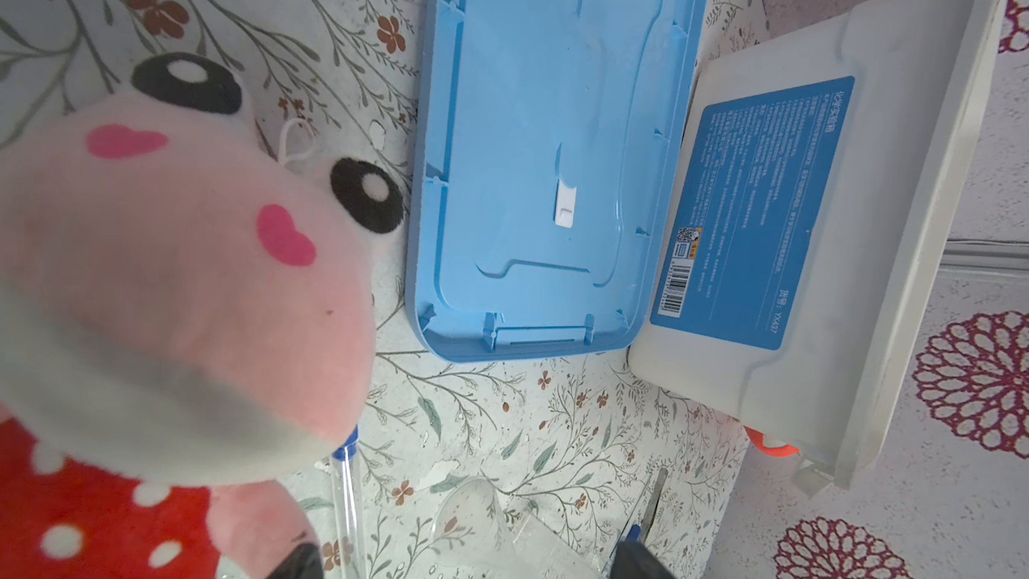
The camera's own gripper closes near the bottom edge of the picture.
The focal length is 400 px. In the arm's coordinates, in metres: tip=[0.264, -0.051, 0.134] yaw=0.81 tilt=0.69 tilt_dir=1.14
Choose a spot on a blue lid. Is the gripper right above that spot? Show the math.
Blue lid: pixel (558, 57)
Spot straight below the gripper: (298, 389)
Offset right in the image ~ 0.170 m
Offset up in the image ~ 0.164 m
Image right, in the arm's axes = (cos(yaw), sin(yaw)) = (cos(0.81), sin(0.81)) = (0.689, 0.724)
Image up, in the arm's axes = (-sin(yaw), cos(yaw)) = (-0.724, 0.689)
Move = offset right * image right + offset up * image up = 0.170 * (0.689, 0.724) + 0.164 * (-0.724, 0.689) = (-0.002, 0.236) m
New position = tip + move = (0.264, -0.051) + (-0.002, 0.236) = (0.262, 0.185) m
Length of the move = sqrt((-0.002)**2 + 0.236**2) = 0.236 m
Lined up (within 0.02 m)? 0.236 >= 0.02, so no
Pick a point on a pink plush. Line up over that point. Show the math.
Pink plush: pixel (151, 274)
Spot straight below the gripper: (298, 389)
Offset right in the image ~ -0.047 m
Offset up in the image ~ 0.063 m
Image right, in the arm's axes = (cos(yaw), sin(yaw)) = (cos(0.81), sin(0.81)) = (0.689, 0.724)
Image up, in the arm's axes = (-sin(yaw), cos(yaw)) = (-0.724, 0.689)
Move = offset right * image right + offset up * image up = -0.047 * (0.689, 0.724) + 0.063 * (-0.724, 0.689) = (-0.078, 0.009) m
New position = tip + move = (0.264, -0.051) + (-0.078, 0.009) = (0.186, -0.042) m
Length of the move = sqrt((-0.078)**2 + 0.009**2) = 0.079 m
Lined up to begin with (within 0.02 m)? 0.079 >= 0.02, so no
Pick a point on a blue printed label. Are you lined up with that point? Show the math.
Blue printed label: pixel (768, 138)
Spot straight below the gripper: (298, 389)
Offset right in the image ~ 0.339 m
Offset up in the image ~ 0.130 m
Image right, in the arm's axes = (cos(yaw), sin(yaw)) = (cos(0.81), sin(0.81)) = (0.689, 0.724)
Image up, in the arm's axes = (-sin(yaw), cos(yaw)) = (-0.724, 0.689)
Move = offset right * image right + offset up * image up = 0.339 * (0.689, 0.724) + 0.130 * (-0.724, 0.689) = (0.139, 0.335) m
New position = tip + move = (0.264, -0.051) + (0.139, 0.335) = (0.403, 0.284) m
Length of the move = sqrt(0.139**2 + 0.335**2) = 0.363 m
Lined up (within 0.02 m)? 0.363 >= 0.02, so no
